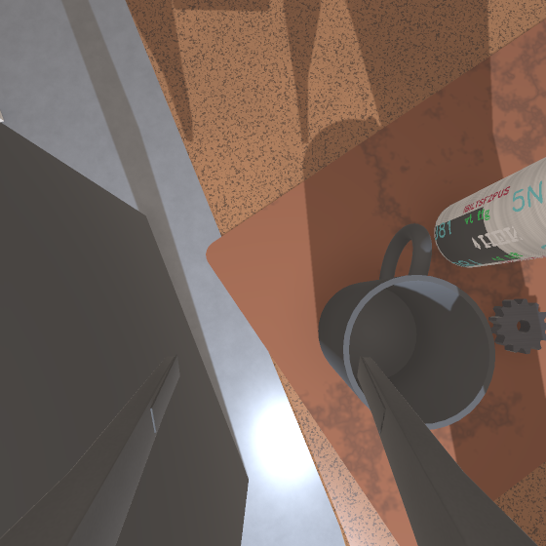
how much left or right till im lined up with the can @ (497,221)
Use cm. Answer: right: 13.1 centimeters
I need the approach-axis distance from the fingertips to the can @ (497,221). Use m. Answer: approx. 0.060 meters
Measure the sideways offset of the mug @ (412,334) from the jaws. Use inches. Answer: right: 4.3 inches
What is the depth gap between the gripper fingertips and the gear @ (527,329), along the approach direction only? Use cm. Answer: approx. 8.6 centimeters
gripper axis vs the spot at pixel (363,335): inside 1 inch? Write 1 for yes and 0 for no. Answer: 0
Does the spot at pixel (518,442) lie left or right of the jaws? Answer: right
